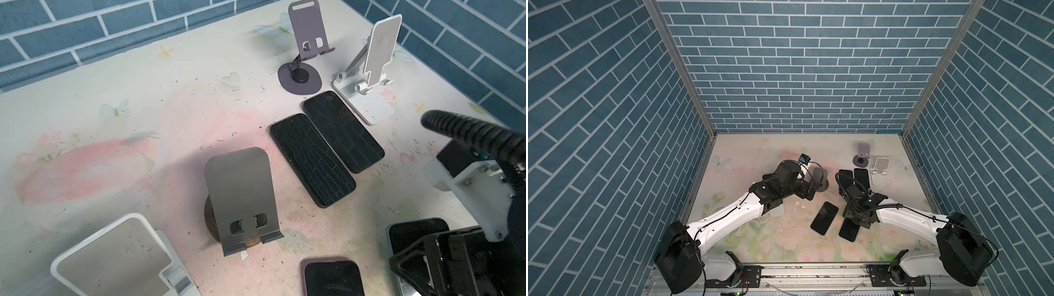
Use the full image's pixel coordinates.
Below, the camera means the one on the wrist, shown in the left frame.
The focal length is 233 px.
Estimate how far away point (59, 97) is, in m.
0.353
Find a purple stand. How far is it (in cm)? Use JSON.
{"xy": [309, 32], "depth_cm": 37.3}
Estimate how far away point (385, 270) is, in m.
0.299
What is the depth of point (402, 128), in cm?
41.5
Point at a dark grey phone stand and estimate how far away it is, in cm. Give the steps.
Position in the image: (240, 198)
Opposite edges: (230, 152), (248, 247)
Size in the image = √((248 - 230)² + (247 - 152)²) = 97 px
Actual size ≈ 10.6 cm
Depth = focal length × actual size / size in the image = 233 × 10.6 / 97 = 25.5 cm
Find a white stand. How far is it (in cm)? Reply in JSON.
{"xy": [117, 267], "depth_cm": 17.9}
